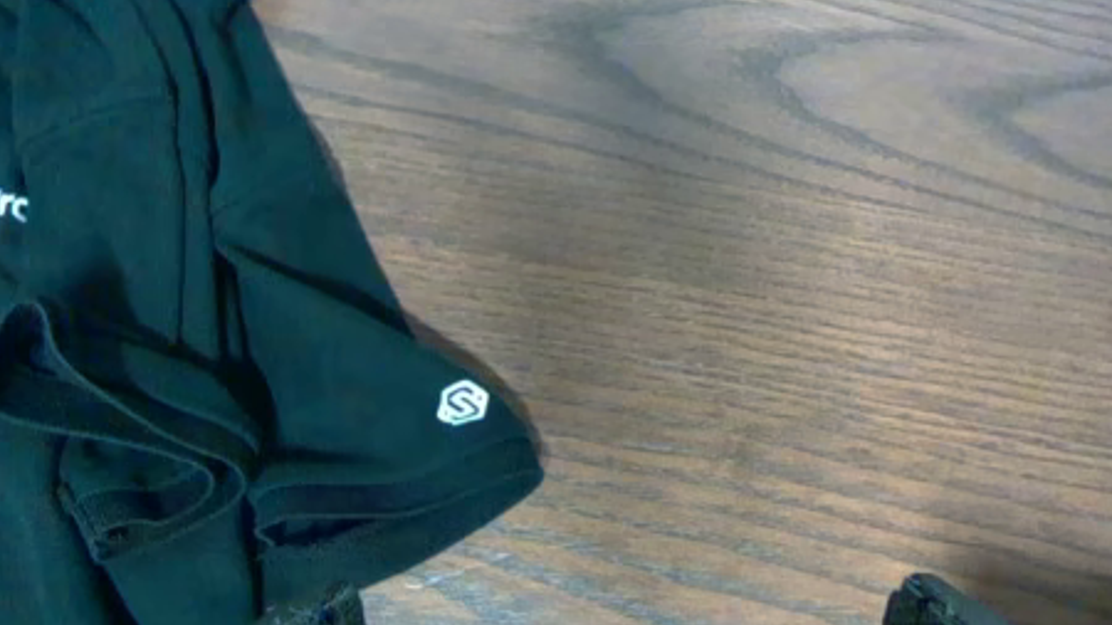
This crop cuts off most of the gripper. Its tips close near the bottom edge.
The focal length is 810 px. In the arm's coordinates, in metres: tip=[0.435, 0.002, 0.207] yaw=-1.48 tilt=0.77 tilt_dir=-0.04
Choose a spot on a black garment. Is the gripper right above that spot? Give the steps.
Black garment: at (159, 436)
Going straight down, the gripper lands at: (552, 599)
Gap right in the picture ≈ -0.131 m
Gap up in the picture ≈ 0.050 m
Picture right, in the arm's axes = (cos(yaw), sin(yaw)) = (cos(-1.48), sin(-1.48)) = (0.091, -0.996)
Picture up, in the arm's axes = (-sin(yaw), cos(yaw)) = (0.996, 0.091)
Move = gap right × picture right + gap up × picture up = -0.131 × (0.091, -0.996) + 0.050 × (0.996, 0.091) = (0.038, 0.135) m
Goal = tip + move = (0.435, 0.002) + (0.038, 0.135) = (0.473, 0.137) m
Length of the move = √(0.038² + 0.135²) = 0.140 m
Lined up (within 0.02 m)? 0.140 ≥ 0.02, so no
